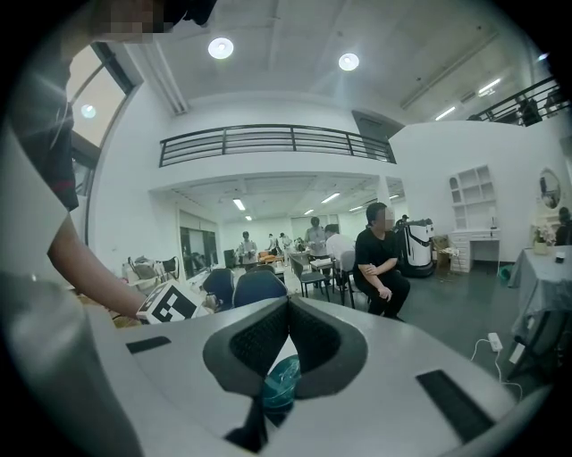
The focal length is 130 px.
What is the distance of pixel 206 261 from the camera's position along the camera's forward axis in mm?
5734

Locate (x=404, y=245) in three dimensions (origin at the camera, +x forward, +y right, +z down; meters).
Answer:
(2.281, 2.441, 0.320)

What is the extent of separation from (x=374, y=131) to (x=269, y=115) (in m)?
5.769

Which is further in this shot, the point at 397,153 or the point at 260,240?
the point at 260,240

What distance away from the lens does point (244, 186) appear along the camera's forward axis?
355.3 centimetres

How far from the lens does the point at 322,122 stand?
3.405 meters

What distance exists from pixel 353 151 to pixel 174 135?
5118mm

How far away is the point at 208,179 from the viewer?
2498 millimetres

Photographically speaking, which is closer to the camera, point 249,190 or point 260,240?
point 249,190

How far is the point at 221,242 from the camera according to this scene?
6.928m

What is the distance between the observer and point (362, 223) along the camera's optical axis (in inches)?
313.64

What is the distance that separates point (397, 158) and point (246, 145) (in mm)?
4593

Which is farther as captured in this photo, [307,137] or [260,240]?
[260,240]

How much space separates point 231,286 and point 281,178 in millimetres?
3071

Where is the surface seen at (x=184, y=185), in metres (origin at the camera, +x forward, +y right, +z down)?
(2.472, -2.253, -0.980)

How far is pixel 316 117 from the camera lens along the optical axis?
11.154 ft

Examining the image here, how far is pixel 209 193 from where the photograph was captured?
12.589ft
